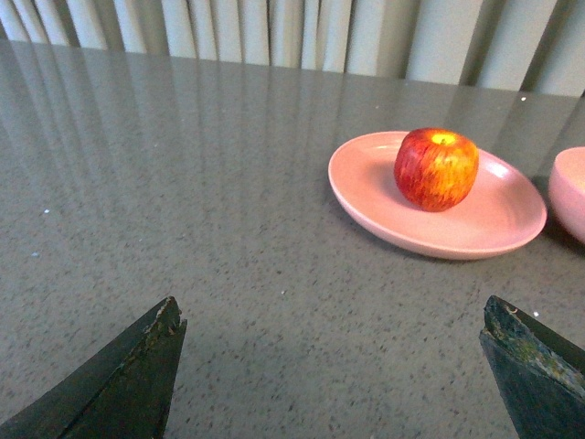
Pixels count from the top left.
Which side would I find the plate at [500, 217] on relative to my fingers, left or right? right
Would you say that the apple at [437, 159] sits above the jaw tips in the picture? yes
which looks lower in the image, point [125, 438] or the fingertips point [125, 438]
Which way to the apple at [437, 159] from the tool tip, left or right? right
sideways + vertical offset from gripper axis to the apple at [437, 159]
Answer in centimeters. right 11.0 and down 3.4
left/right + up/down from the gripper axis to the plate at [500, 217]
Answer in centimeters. right 18.3 and down 9.2
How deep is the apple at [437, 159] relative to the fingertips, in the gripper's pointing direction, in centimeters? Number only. 20.7
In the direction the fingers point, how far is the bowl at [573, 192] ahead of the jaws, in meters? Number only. 0.179
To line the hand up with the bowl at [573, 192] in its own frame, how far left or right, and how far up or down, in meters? right 0.211 and down 0.050
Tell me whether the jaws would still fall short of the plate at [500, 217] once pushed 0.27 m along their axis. no
